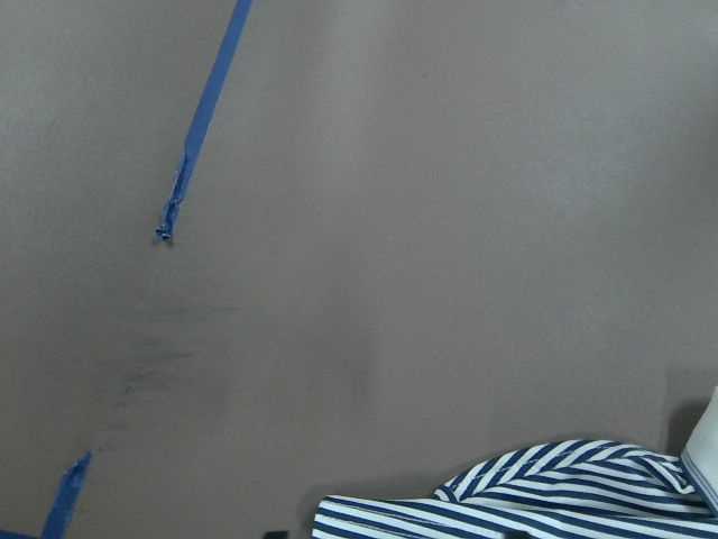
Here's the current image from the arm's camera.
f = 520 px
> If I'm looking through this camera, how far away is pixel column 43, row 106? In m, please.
0.299 m
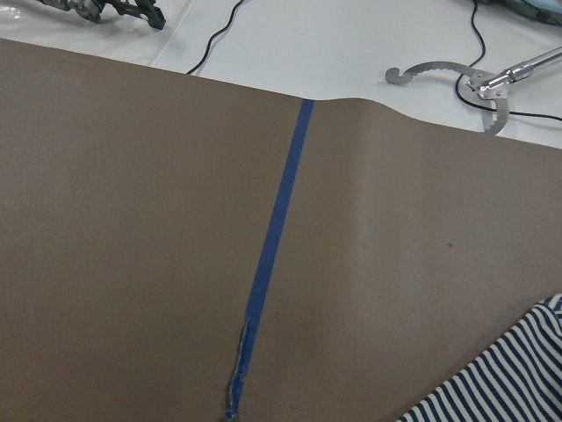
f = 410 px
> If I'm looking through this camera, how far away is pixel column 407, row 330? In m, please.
0.250 m
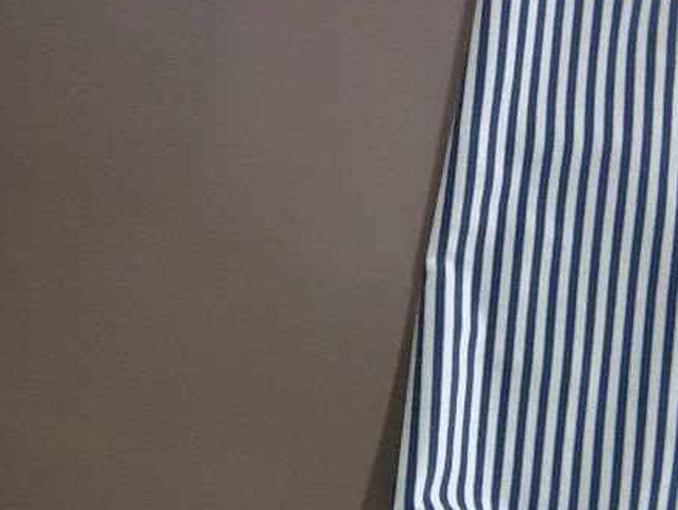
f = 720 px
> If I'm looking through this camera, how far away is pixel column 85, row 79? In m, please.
0.250 m
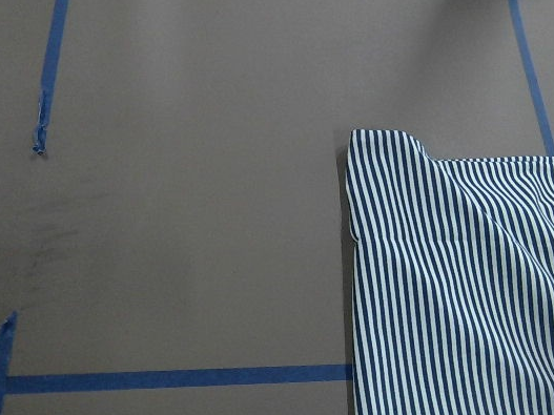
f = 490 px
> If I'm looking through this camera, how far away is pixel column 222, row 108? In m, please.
0.374 m
